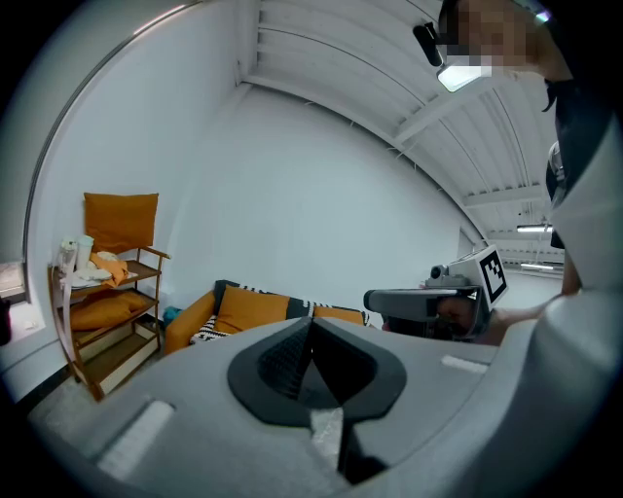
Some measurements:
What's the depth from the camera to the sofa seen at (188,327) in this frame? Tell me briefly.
I'd estimate 59 cm.
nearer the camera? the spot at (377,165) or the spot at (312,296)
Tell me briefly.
The spot at (312,296) is the nearer one.
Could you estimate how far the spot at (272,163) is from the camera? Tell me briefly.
130 cm, roughly.
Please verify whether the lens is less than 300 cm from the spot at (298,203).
Yes.
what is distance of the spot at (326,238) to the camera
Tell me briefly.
The camera is 142 cm from the spot at (326,238).
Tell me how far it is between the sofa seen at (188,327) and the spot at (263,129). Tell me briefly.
roughly 179 cm
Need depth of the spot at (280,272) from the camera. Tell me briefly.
130 cm.
